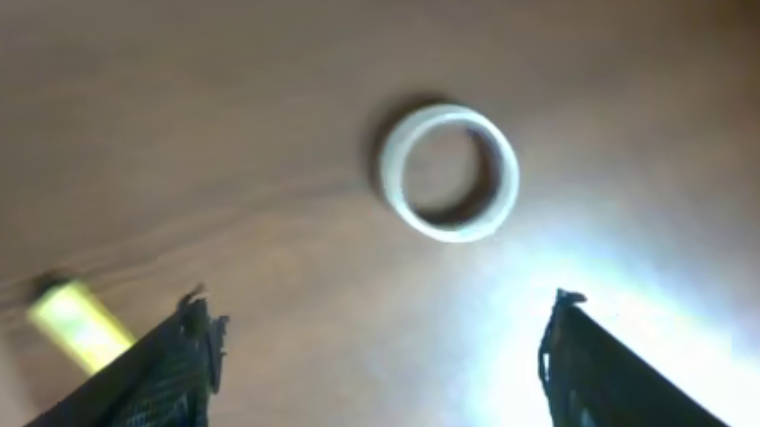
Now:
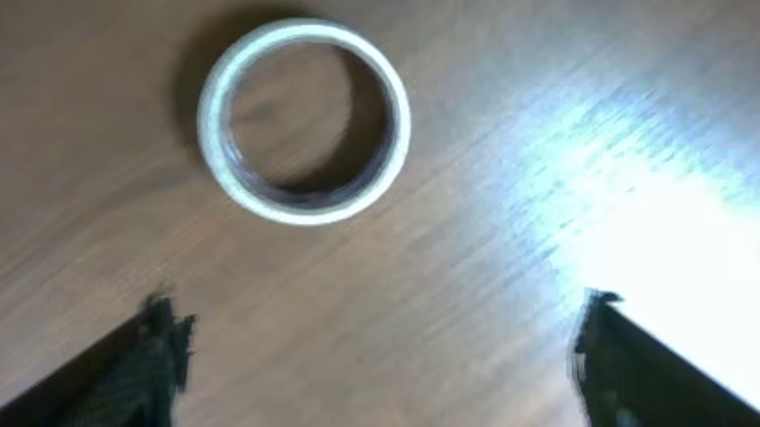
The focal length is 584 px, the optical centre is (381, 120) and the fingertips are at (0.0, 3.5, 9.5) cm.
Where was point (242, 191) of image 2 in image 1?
[404, 211]
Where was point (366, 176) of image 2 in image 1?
[483, 216]
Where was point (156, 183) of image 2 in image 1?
[331, 191]
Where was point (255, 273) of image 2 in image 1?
[386, 269]
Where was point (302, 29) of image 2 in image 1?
[462, 115]
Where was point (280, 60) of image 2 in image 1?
[444, 133]
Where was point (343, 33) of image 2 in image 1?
[490, 120]
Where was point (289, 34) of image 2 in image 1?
[455, 118]
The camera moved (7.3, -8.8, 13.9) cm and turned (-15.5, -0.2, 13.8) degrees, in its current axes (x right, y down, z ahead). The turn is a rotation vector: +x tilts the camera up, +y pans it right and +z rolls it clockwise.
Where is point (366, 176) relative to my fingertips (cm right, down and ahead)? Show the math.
In image 1: (483, 216)
Lens distortion: small
With the camera's turn undone = (483, 216) rotated by (15.5, 0.2, -13.8) degrees = (486, 31)
Disparity in y = 31 − 176 = -145 px
Pixels from centre = 31 − 120 = -89 px
Depth = (focal length × move down − pixels from centre × move ahead) / disparity = (584 × (-8.8) − (-89) × 13.9) / (-145) = (-5139.2 − (-1237.1)) / (-145) = -3902.1 / (-145) = 26.9 cm
Right of the camera = (x − centre x) × depth / focal length = (366 − 381) × 26.9 / 584 = -0.7 cm
Down from the camera = (y − centre y) × depth / focal length = (176 − 120) × 26.9 / 584 = 2.6 cm
Offset = (right, down, depth) − fingertips = (-0.7, 2.6, 26.9) − (0.0, 3.5, 9.5) = (-0.7, -0.9, 17.4) cm
Between the fingers? no
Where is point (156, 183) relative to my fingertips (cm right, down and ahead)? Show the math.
In image 1: (331, 191)
Lens distortion: small
With the camera's turn undone = (331, 191) rotated by (15.5, 0.2, -13.8) degrees = (332, 43)
Disparity in x = 332 − 156 = 176 px
Pixels from centre = 332 − 381 = -49 px
Depth = (focal length × move right − pixels from centre × move ahead) / disparity = (584 × 7.3 − (-49) × 13.9) / 176 = (4263.2 − (-681.1)) / 176 = 4944.3 / 176 = 28.1 cm
Right of the camera = (x − centre x) × depth / focal length = (156 − 381) × 28.1 / 584 = -10.8 cm
Down from the camera = (y − centre y) × depth / focal length = (183 − 120) × 28.1 / 584 = 3.0 cm
Offset = (right, down, depth) − fingertips = (-10.8, 3.0, 28.1) − (0.0, 3.5, 9.5) = (-10.8, -0.5, 18.6) cm
Between the fingers? no
